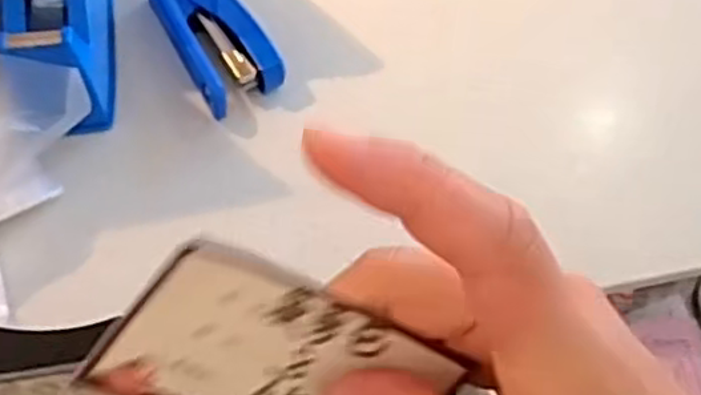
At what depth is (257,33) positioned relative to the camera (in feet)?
1.823

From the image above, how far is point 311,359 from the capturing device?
0.208m

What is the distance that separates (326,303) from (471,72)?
1.605ft

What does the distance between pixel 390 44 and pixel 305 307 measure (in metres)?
0.480

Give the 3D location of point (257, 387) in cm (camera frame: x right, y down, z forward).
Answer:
(-2.3, 4.7, 21.0)

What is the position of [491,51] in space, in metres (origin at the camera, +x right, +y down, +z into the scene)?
(0.109, -0.113, 0.665)

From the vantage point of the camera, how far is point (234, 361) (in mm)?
203

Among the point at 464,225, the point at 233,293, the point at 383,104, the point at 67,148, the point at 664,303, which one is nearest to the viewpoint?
the point at 464,225

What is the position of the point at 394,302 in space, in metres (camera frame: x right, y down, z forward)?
(0.010, 0.025, 0.205)

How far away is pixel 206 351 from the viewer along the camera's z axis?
7.79 inches

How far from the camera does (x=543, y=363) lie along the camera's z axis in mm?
179

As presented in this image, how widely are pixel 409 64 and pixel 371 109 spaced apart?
0.046m

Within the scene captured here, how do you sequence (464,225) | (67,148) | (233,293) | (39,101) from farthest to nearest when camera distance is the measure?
(67,148) → (39,101) → (233,293) → (464,225)

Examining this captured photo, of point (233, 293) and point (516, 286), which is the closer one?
point (516, 286)

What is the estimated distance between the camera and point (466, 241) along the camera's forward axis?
0.168 meters

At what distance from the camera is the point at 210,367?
0.201 meters

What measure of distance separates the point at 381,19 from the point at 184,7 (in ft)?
0.521

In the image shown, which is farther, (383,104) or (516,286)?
(383,104)

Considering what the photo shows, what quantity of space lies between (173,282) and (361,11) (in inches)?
19.60

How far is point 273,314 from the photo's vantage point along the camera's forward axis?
0.198m

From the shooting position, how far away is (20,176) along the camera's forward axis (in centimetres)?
51.2

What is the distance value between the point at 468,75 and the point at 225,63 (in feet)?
0.666

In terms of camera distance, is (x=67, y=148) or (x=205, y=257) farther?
(x=67, y=148)
